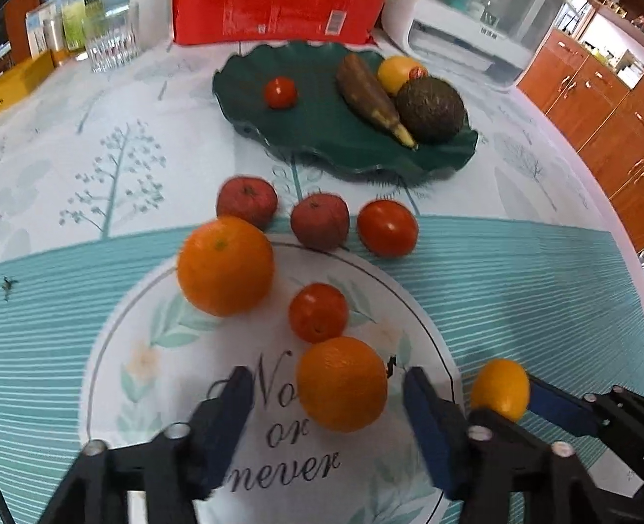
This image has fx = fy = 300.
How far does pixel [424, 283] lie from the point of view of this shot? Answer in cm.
about 18 cm
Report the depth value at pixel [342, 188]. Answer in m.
about 0.20 m
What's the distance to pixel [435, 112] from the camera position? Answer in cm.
about 21 cm
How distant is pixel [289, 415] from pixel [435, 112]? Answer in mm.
about 229 mm
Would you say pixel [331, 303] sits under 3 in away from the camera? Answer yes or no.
no
